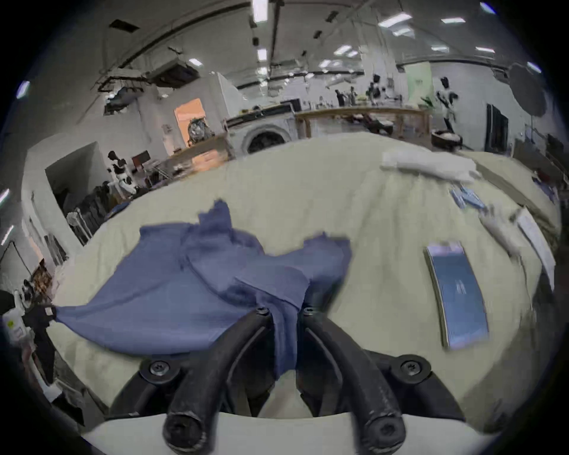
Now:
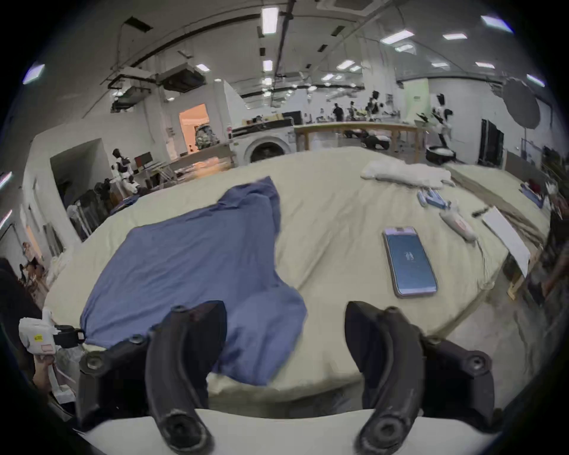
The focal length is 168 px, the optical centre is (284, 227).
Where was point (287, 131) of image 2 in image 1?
[285, 118]
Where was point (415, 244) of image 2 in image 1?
[465, 267]
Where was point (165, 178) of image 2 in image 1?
[164, 175]
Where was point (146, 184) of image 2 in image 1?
[146, 184]
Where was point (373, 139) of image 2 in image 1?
[376, 124]
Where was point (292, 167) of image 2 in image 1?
[298, 157]
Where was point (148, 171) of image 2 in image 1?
[146, 170]
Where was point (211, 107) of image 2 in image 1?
[207, 100]
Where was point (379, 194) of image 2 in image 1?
[408, 192]
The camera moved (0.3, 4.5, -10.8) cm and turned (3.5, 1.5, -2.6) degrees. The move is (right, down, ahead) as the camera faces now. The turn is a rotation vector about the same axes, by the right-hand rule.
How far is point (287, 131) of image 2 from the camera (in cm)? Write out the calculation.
Match in image 1: (285, 118)
Lens distortion: too large to triangulate
Depth by eye: about 142.2 cm
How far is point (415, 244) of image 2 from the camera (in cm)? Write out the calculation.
Match in image 1: (465, 267)
Lens distortion: too large to triangulate
Depth by eye: about 24.8 cm
